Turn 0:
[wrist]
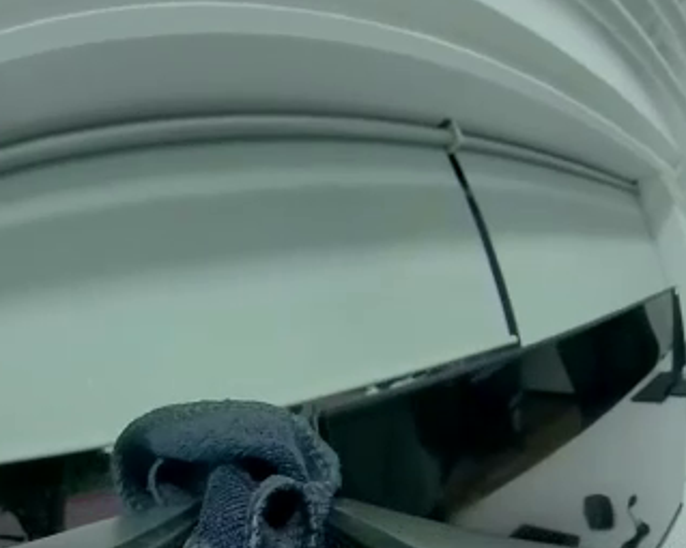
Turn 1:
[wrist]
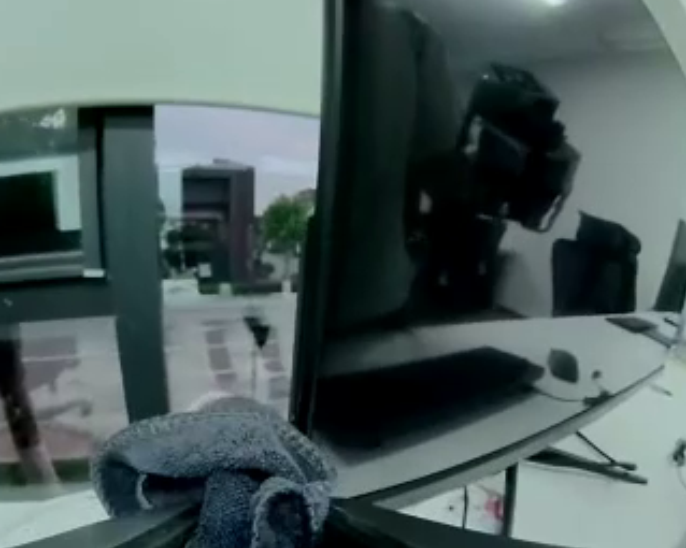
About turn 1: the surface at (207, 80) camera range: 44cm
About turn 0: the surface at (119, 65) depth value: 46cm
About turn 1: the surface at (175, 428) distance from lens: 8cm
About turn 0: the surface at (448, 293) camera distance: 79cm
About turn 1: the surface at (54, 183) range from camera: 39cm
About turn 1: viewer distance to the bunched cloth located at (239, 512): 6cm
